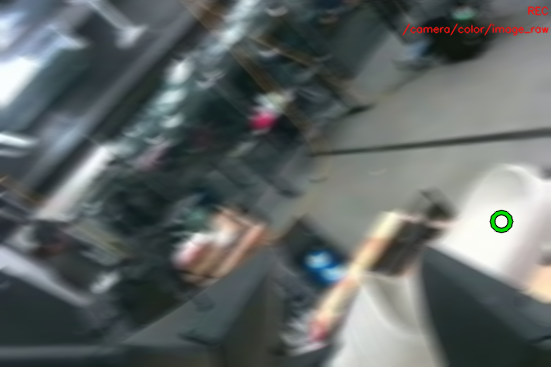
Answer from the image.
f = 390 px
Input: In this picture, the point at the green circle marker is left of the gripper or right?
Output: right
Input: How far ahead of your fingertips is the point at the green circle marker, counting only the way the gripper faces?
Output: 13.5 cm
